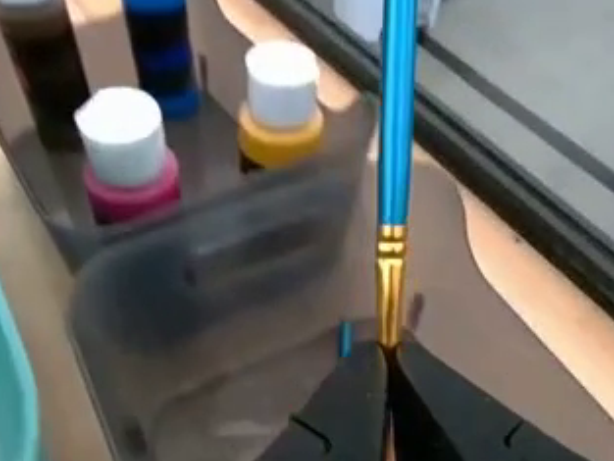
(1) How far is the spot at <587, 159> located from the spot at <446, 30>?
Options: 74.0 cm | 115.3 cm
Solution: 74.0 cm
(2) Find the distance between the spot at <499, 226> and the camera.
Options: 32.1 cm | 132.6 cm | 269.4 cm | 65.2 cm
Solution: 32.1 cm
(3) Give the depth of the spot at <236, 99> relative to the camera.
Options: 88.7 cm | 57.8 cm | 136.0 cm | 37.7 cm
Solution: 37.7 cm
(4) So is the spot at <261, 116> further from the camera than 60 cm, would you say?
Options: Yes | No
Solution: No
